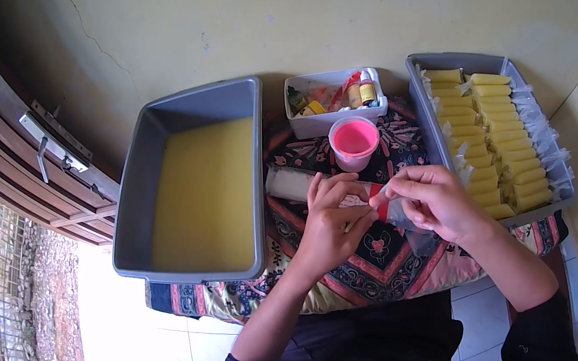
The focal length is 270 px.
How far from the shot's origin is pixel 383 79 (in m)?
0.59

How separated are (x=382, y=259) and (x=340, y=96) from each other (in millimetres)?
369

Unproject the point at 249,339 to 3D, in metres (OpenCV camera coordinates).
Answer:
(-0.066, 0.236, 0.340)

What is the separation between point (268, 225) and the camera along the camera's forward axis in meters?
0.49

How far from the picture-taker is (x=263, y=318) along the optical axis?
1.120 ft

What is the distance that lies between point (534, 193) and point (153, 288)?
810 millimetres

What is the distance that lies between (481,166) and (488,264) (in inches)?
9.46

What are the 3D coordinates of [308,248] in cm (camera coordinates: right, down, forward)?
(2.3, 8.5, 31.9)

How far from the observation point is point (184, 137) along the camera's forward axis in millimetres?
611

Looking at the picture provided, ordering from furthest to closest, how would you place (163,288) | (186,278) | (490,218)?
(163,288) > (186,278) > (490,218)

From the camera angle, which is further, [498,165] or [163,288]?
[163,288]

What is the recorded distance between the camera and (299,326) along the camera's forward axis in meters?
0.55

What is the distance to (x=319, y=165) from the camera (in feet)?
1.75

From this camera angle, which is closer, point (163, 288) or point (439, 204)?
point (439, 204)

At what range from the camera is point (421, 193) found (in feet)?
0.87

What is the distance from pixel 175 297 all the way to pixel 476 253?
530 millimetres

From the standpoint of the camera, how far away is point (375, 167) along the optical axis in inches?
19.97

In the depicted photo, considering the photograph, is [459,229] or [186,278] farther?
[186,278]

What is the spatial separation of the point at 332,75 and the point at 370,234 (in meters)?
0.34

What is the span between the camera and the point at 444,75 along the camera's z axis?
476 millimetres

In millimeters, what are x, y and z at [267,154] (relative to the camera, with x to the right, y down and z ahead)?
(-46, -54, 563)

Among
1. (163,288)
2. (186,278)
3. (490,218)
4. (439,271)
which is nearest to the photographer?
(490,218)

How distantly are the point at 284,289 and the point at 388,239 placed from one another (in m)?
0.23
